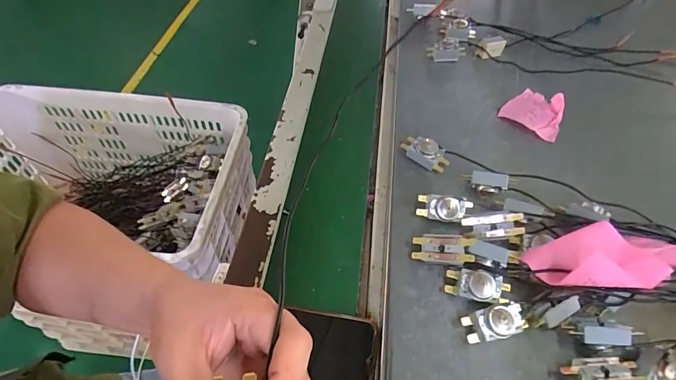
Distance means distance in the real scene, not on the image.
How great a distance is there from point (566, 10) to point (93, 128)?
3.464 ft

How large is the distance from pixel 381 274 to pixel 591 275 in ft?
0.632

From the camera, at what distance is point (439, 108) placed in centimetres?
54.0

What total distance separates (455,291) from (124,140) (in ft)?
2.526

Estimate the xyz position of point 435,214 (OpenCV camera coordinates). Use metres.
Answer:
(0.104, 0.027, 0.413)

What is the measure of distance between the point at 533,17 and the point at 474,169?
628mm

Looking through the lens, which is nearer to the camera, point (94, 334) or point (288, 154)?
point (288, 154)

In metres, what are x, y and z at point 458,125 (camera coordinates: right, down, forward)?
(0.162, -0.087, 0.522)

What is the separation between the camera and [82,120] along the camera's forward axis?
80.2 cm

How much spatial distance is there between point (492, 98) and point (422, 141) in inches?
6.52

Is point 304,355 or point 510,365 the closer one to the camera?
point 304,355

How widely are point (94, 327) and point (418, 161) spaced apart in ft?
2.638

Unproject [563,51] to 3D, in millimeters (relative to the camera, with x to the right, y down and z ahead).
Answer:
(387, -237, 663)

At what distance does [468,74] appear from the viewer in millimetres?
594

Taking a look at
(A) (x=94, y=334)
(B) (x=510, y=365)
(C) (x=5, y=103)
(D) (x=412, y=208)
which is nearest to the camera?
(B) (x=510, y=365)

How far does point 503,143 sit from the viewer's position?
513 mm

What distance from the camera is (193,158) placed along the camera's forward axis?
29.33 inches

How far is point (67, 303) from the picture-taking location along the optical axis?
30.2 centimetres

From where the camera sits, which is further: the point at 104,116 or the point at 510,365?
the point at 104,116

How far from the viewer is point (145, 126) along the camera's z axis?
80.5 centimetres

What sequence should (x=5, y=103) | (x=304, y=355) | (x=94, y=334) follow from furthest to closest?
(x=94, y=334) → (x=5, y=103) → (x=304, y=355)

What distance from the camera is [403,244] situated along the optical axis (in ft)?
1.322

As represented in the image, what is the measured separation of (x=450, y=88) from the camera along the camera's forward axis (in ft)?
1.890
